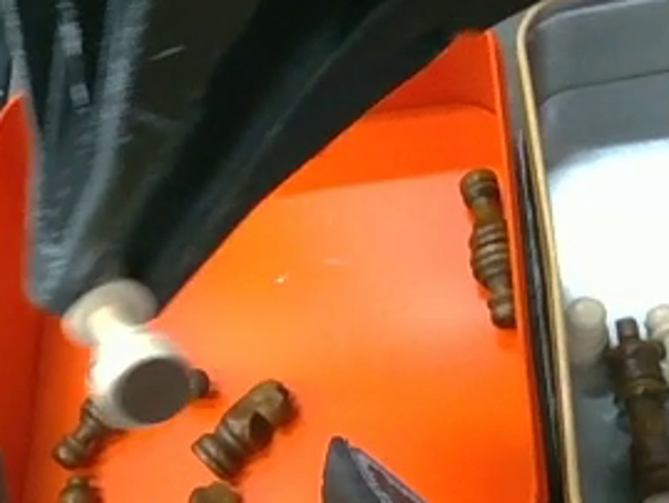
Prompt: Is it point x=180, y=489 or point x=135, y=364 that's farther from the camera?
Response: point x=180, y=489

Prompt: depth from camera for point x=575, y=245
Response: ~346 mm

Prompt: Which object lies further away from the lens, point x=172, y=3 or point x=46, y=449?
Response: point x=46, y=449

Prompt: Let me know the depth of point x=595, y=255.
Response: ~342 mm

